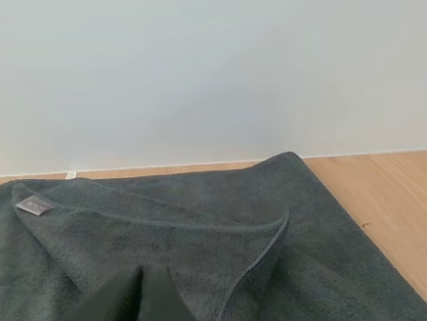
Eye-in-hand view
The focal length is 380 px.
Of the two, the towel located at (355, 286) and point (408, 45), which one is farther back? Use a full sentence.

Of the towel located at (355, 286) and point (408, 45), the camera is farther from point (408, 45).

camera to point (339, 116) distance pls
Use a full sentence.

In this image, the depth of point (339, 116) is roughly 484 mm.

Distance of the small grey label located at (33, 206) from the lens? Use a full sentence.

The distance from the camera to the small grey label located at (33, 206) is 396 mm.

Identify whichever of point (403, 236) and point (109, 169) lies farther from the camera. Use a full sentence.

Between point (403, 236) and point (109, 169), the one lying at greater depth is point (109, 169).

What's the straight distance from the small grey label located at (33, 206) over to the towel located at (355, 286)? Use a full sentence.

The small grey label located at (33, 206) and the towel located at (355, 286) sit about 324 mm from each other.

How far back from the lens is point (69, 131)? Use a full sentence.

The depth of point (69, 131) is 462 mm.

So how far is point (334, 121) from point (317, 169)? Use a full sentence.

The straight-line distance between point (334, 121) and point (317, 169) is 64 mm.

